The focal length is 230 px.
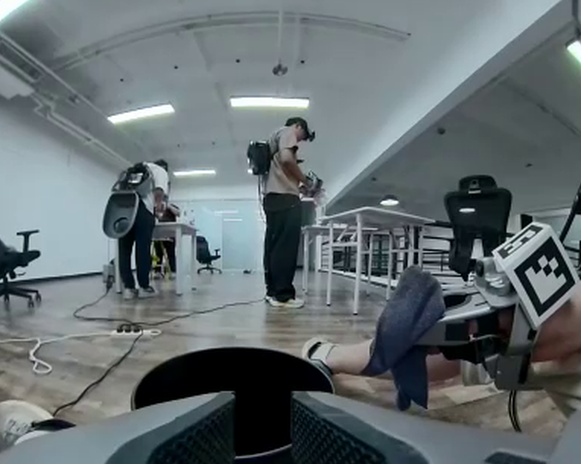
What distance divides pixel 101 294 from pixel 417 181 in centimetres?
566.3

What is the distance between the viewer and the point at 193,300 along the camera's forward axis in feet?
6.270

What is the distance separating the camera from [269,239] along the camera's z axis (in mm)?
1837

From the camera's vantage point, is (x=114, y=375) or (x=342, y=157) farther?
(x=342, y=157)

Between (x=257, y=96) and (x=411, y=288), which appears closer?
(x=411, y=288)

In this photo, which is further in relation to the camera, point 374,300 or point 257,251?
point 257,251

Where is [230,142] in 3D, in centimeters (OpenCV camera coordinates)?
(-129.8, -205.4, 506.3)

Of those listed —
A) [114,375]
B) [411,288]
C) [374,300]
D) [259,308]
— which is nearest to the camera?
[411,288]

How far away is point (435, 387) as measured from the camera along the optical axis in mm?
592

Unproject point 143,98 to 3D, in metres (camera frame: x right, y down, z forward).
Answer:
(-2.422, -2.455, 3.398)

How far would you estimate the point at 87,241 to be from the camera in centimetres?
350.4

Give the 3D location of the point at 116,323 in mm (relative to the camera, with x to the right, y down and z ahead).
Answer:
(-1021, 499, 1046)

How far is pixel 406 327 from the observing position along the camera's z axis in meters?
0.211

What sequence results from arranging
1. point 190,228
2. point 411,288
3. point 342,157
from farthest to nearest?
point 342,157, point 190,228, point 411,288

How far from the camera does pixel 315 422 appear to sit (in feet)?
0.249

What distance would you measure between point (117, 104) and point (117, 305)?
3849 mm

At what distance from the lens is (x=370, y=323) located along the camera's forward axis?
1.395 m

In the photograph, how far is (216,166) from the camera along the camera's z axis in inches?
231.45

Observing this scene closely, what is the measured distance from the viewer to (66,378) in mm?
424

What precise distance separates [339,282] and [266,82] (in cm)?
334.3

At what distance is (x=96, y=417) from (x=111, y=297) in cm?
192.9

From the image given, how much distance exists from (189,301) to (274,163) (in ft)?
4.537

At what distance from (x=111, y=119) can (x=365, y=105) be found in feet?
13.967
